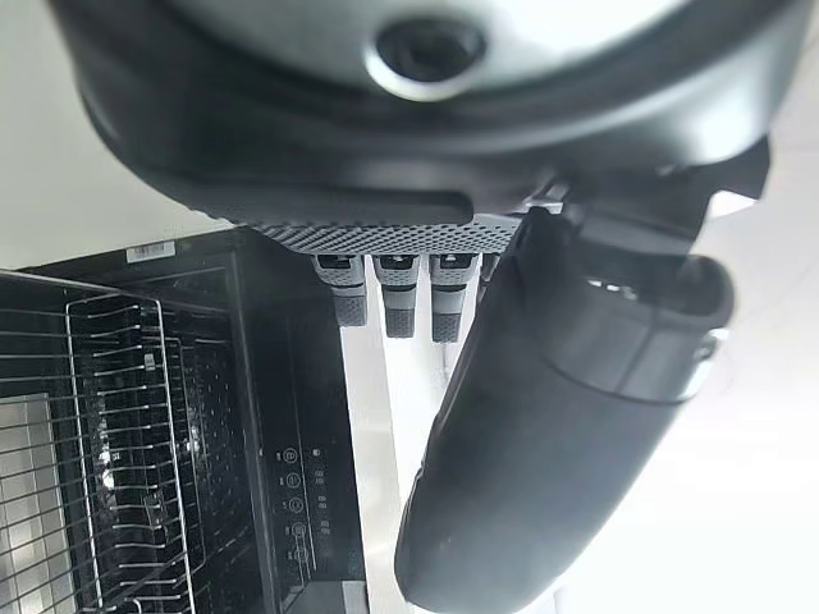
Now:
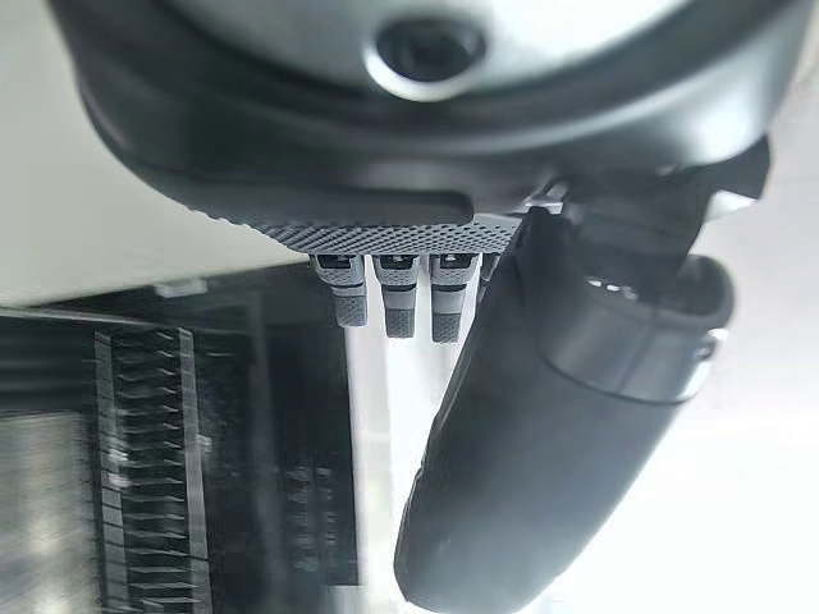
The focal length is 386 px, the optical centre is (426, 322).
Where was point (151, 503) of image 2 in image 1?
[126, 491]
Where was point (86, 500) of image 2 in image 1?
[57, 488]
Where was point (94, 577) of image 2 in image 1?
[65, 569]
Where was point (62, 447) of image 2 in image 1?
[30, 430]
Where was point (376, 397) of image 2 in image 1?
[375, 376]
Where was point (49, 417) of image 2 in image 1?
[17, 397]
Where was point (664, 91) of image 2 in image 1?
on the gripper
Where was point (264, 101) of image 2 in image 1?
on the gripper
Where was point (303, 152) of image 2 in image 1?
on the gripper
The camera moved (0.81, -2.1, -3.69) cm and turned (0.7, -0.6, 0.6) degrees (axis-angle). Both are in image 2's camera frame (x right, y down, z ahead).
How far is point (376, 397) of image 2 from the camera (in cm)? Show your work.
Same point in image 1: (375, 376)
Lens distortion: small
Corrected for the turn = (375, 376) rotated by (-0.7, 0.6, -0.6) degrees = (380, 381)
Shift in y = 381 − 397 = -16 px
Pixels from centre = 381 − 322 = 59 px
Depth = (focal length × move down − pixels from centre × move ahead) ÷ shift = (386 × (-2.1) − 59 × (-3.69)) ÷ (-16) = (-810.6 − (-217.71)) ÷ (-16) = -592.89 ÷ (-16) = 37.1 cm
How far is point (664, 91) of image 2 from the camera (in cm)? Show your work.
Same point in image 1: it moves with the camera, so can't triangulate
Depth ≈ 4.3 cm
